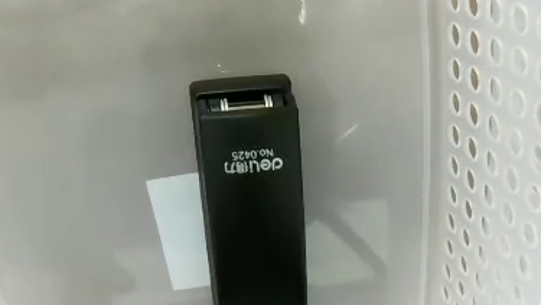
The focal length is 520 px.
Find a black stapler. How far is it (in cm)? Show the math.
Pixel: (251, 252)
Opposite edges: (208, 259), (304, 249)
Size in pixels = √((304 - 208)² + (259 - 249)²) = 97 px
True size ≈ 2.8 cm
Distance = focal length × true size / size in pixels = 520 × 2.8 / 97 = 15.0 cm
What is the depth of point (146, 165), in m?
0.181
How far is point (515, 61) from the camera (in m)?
0.126
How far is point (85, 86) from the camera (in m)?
0.165
